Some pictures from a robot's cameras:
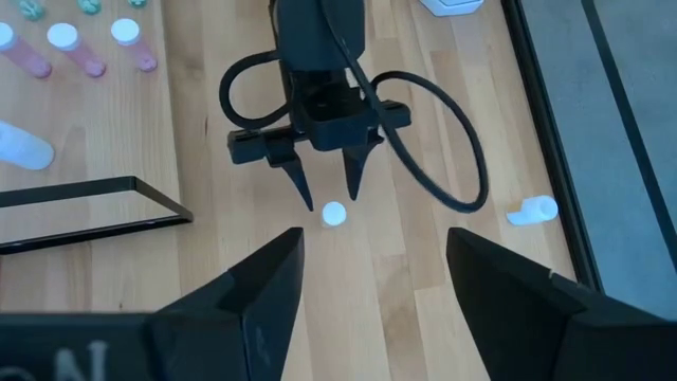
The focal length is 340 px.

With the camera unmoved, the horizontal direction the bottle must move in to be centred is right.
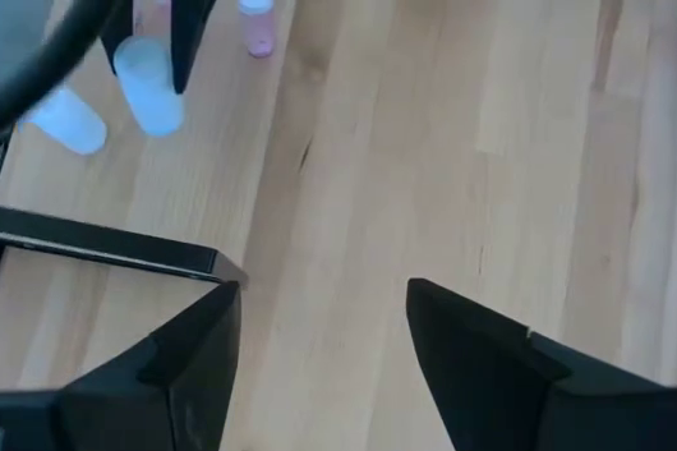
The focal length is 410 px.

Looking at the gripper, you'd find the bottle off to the left in this shot.
